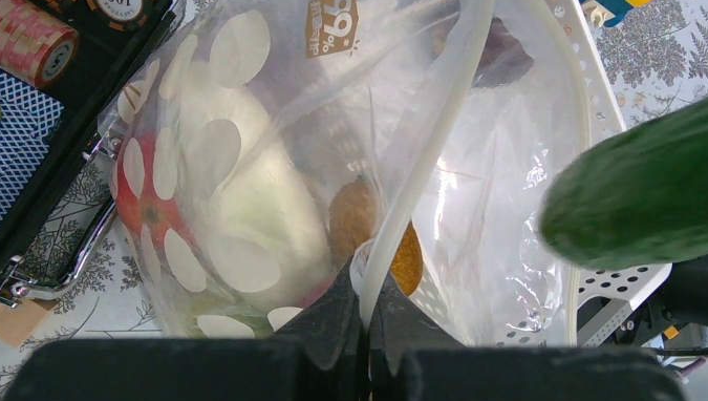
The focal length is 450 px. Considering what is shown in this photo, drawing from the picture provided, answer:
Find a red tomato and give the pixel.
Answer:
[130,199]

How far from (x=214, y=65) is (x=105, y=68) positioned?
0.153 m

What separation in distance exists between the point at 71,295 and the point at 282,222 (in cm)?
21.2

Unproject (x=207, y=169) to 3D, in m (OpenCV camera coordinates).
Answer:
(-0.052, -0.011, 0.164)

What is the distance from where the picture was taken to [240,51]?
167 millimetres

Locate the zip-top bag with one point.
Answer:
[272,89]

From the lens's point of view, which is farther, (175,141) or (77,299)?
(77,299)

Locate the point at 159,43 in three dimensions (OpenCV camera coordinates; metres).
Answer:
(-0.118, -0.095, 0.280)

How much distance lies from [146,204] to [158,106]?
0.041m

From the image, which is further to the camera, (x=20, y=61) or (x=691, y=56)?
(x=691, y=56)

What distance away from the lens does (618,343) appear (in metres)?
0.443

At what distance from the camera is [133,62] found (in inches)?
10.63

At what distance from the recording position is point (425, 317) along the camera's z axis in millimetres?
93

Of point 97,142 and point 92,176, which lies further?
point 92,176

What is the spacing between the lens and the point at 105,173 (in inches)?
11.54

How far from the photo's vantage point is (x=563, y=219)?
3.82 inches

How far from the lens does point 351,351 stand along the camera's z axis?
7.8 centimetres

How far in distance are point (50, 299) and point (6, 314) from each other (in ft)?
0.070

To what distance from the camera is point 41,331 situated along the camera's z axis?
282 millimetres
